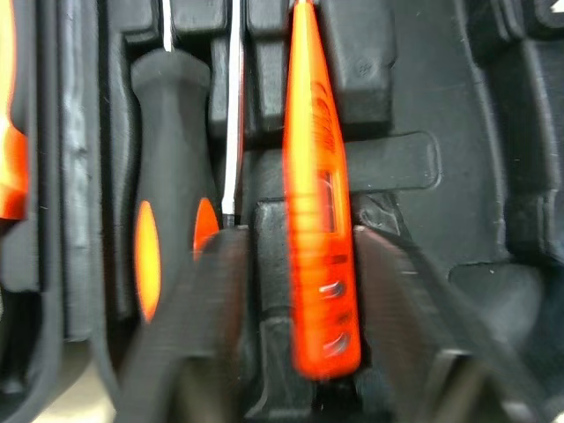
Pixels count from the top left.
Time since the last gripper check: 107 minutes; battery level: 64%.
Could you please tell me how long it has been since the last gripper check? It has been 107 minutes since the last gripper check.
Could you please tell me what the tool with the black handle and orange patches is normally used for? It is normally used for turning screws.
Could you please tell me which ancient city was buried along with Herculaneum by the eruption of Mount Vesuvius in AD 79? Pompeii
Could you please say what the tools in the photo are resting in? The tools are resting in a black moulded case.
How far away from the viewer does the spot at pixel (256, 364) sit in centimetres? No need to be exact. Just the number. 10
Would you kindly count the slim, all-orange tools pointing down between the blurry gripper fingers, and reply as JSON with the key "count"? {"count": 1}
